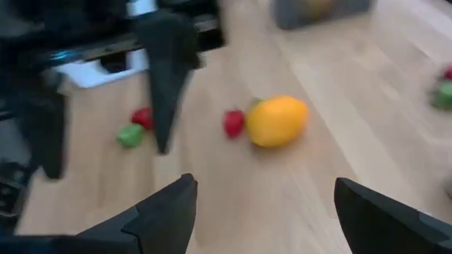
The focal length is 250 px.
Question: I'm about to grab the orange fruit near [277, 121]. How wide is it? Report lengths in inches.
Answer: Around 3.0 inches

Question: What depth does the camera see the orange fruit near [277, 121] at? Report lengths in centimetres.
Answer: Around 28.9 centimetres

